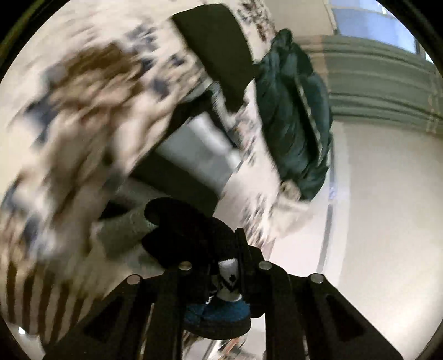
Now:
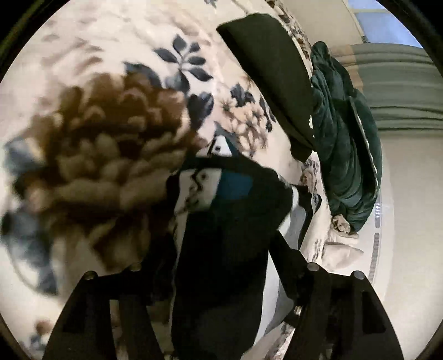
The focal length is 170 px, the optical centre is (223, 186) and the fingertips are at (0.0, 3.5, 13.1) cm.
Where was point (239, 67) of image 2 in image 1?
[183, 42]
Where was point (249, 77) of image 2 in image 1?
[188, 48]
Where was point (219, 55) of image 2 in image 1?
[168, 35]
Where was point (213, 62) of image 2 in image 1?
[161, 39]
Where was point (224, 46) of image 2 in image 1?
[173, 29]
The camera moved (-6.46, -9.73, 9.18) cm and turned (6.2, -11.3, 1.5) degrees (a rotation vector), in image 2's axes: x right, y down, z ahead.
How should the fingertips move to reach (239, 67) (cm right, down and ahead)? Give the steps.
Same point in image 1: (183, 42)
Lens distortion: too large to triangulate
Estimated depth ≈ 19.3 cm
Right of the camera ≈ 2.2 cm
Down from the camera ≈ -16.5 cm
From the fingertips = (right, down, depth) - fingertips = (2.2, -16.5, 19.3) - (0.0, 3.5, 13.1) = (2.2, -20.0, 6.2) cm
Between the fingers? no
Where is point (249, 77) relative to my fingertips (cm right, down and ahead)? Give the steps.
Same point in image 1: (188, 48)
Lens distortion: too large to triangulate
Estimated depth ≈ 21.0 cm
Right of the camera ≈ 3.7 cm
Down from the camera ≈ -15.8 cm
From the fingertips = (right, down, depth) - fingertips = (3.7, -15.8, 21.0) - (0.0, 3.5, 13.1) = (3.7, -19.3, 7.9) cm
Between the fingers? no
